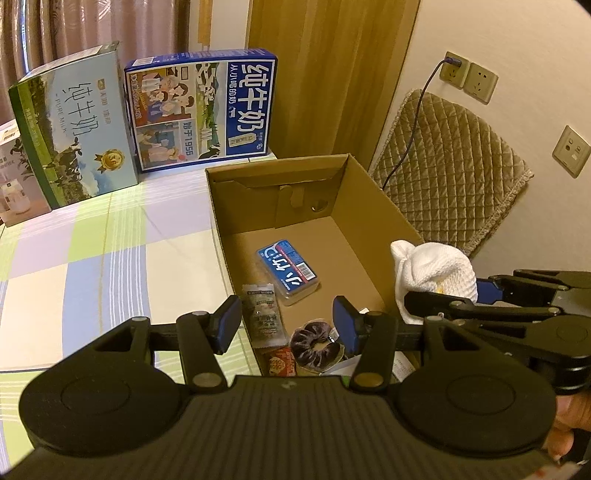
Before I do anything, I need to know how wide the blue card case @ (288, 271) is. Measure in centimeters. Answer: 5.1 cm, roughly.
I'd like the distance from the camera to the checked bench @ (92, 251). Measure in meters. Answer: Looks like 0.368 m.
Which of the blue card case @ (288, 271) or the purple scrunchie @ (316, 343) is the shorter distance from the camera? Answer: Should be the purple scrunchie.
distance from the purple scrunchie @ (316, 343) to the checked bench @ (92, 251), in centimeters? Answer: Approximately 37.0 cm.
